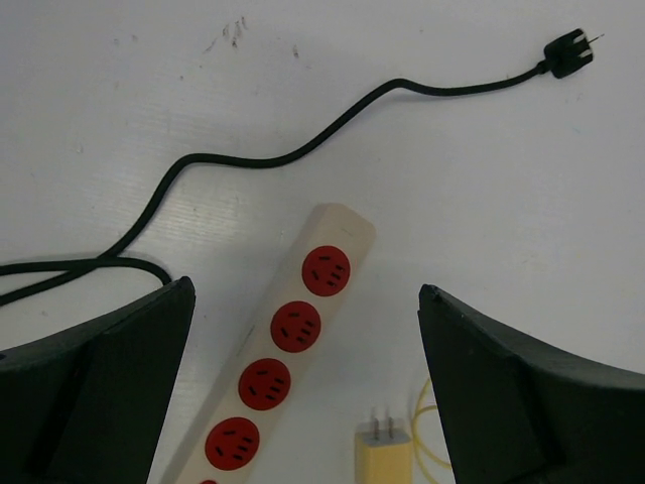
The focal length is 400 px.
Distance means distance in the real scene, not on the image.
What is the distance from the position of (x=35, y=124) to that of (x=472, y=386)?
1.022 feet

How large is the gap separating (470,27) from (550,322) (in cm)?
28.1

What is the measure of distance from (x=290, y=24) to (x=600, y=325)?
1.310ft

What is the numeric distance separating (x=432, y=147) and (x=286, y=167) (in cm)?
13.0

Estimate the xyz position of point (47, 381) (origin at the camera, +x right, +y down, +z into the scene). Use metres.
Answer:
(-0.050, 0.025, 0.071)

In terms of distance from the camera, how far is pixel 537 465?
0.231 ft

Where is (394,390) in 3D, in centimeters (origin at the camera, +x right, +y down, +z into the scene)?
(6.2, 12.3, 33.2)

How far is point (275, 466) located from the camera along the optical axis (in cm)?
30.8

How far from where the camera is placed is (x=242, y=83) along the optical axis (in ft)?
0.99

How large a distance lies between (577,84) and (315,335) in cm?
35.0

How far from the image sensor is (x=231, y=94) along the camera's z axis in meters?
0.30

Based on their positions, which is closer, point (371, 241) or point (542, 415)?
point (542, 415)

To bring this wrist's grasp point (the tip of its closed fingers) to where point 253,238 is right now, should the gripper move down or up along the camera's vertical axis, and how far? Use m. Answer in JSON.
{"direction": "up", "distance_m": 0.022}

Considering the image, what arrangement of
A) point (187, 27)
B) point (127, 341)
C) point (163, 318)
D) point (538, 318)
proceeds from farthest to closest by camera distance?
point (538, 318) > point (187, 27) > point (163, 318) > point (127, 341)

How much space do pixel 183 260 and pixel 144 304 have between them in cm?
18.2

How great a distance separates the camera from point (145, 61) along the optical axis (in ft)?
0.93

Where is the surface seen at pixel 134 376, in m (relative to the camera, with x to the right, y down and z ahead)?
(-0.049, 0.035, 0.104)

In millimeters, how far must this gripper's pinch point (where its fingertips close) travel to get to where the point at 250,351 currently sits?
142

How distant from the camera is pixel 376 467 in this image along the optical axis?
0.30 m

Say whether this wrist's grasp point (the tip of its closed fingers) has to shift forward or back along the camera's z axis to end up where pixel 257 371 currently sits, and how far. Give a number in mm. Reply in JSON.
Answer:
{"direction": "forward", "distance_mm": 121}

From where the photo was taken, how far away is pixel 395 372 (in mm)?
332

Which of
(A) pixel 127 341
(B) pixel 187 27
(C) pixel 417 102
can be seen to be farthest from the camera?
(C) pixel 417 102

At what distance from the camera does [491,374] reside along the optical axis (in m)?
0.09

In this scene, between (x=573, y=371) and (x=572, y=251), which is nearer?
(x=573, y=371)

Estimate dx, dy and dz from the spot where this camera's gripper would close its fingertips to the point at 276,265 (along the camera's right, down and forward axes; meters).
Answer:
(-0.029, -0.001, 0.158)

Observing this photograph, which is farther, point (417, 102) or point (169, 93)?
point (417, 102)

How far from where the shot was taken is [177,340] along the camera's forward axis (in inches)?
5.31
